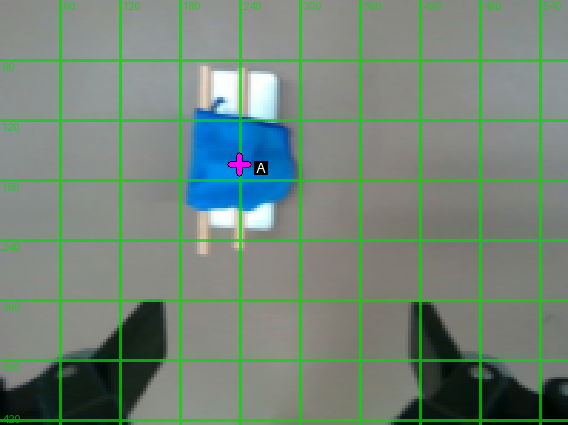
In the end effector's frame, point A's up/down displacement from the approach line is 3.9cm up.
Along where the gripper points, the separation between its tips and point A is 37.5cm.
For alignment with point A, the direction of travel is left.
